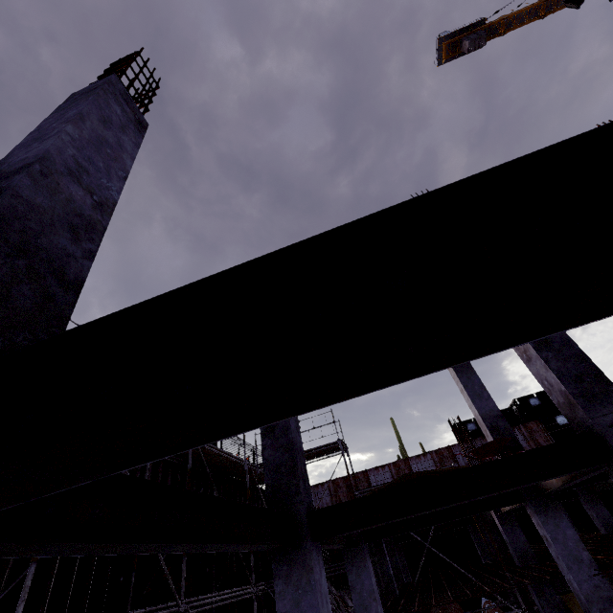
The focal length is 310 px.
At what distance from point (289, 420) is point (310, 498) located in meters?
1.32

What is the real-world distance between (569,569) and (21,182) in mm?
11377

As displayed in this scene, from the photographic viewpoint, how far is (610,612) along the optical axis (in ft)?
21.0

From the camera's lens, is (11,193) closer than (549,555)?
Yes

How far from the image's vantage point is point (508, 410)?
33.2m

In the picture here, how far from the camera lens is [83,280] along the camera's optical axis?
6.97ft

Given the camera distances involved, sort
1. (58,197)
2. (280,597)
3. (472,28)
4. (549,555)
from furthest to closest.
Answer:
(472,28)
(549,555)
(280,597)
(58,197)

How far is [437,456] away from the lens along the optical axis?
27938mm

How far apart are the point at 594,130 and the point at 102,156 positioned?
11.4 ft

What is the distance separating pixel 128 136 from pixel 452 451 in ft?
106

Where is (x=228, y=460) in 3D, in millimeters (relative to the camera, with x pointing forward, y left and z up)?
(12305, 3134, -6172)

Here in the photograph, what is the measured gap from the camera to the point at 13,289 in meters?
1.64

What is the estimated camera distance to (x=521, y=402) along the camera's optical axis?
101ft

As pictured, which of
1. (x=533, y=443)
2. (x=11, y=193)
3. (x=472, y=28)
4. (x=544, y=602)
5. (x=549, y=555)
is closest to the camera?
(x=11, y=193)

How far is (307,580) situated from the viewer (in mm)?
4254

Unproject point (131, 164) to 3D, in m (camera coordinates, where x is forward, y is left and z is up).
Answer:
(3.32, 1.89, 1.54)

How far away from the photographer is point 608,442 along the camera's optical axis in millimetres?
4184

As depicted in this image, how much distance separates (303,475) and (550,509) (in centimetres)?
682

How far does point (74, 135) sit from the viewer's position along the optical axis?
2559mm

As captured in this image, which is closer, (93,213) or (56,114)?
(93,213)

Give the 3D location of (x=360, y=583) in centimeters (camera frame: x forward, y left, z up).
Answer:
(782, -138, -707)

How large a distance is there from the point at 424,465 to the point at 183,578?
25.7 meters

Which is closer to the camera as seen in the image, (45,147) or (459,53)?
(45,147)
